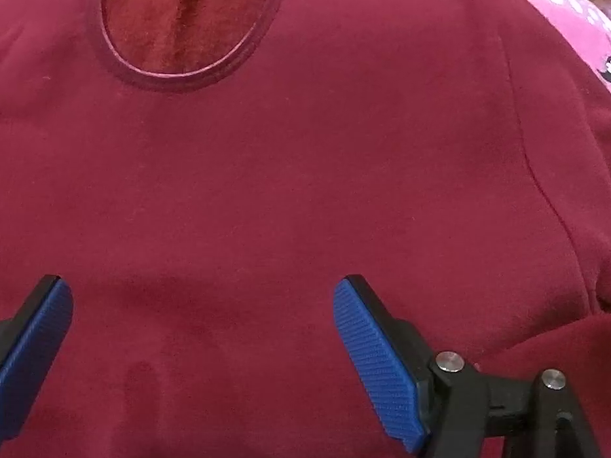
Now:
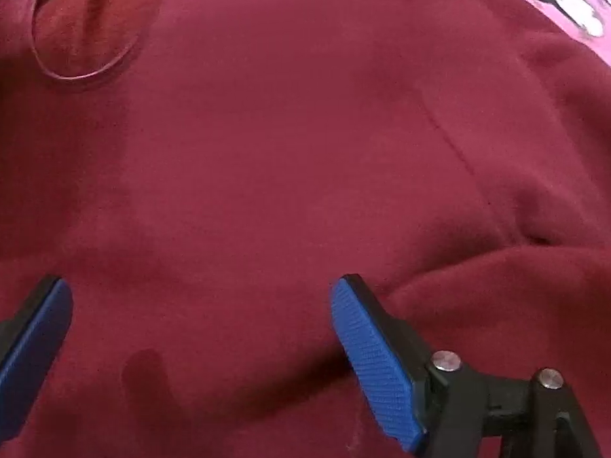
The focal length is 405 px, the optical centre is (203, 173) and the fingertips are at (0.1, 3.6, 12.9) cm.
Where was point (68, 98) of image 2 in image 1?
[149, 97]
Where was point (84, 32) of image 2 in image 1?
[177, 24]
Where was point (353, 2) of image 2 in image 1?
[474, 55]
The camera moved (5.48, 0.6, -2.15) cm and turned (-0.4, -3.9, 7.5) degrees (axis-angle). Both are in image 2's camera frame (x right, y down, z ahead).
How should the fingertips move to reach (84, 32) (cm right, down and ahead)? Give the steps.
In image 1: (177, 24)
Lens distortion: noticeable, but triangulation still works here
Without the rotation = (177, 24) rotated by (0.4, 3.9, -7.5) degrees = (185, 24)
Disparity in x = 185 - 84 = 101 px
Pixels from centre = 185 - 203 = -18 px
Depth = (focal length * move right - pixels from centre * move ahead) / disparity = (405 * 5.48 - (-18) * (-2.15)) / 101 = (2219.4 - 38.7) / 101 = 2180.7 / 101 = 21.6 cm
Right of the camera: about -6.8 cm
Down from the camera: about -8.1 cm
From the fingertips = (right, down, depth) - fingertips = (-6.8, -8.1, 21.6) - (0.1, 3.6, 12.9) = (-6.9, -11.7, 8.7) cm
If I closed now, would that point be between the fingertips? no
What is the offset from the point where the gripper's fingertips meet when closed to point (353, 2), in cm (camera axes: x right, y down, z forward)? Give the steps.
In image 1: (474, 55)
Lens distortion: too large to triangulate
Depth by eye: about 15.5 cm
Right of the camera: about 6.5 cm
Down from the camera: about -7.4 cm
From the fingertips = (right, down, depth) - fingertips = (6.5, -7.4, 15.5) - (0.1, 3.6, 12.9) = (6.4, -11.0, 2.6) cm
If I closed now, would that point be between the fingertips? no
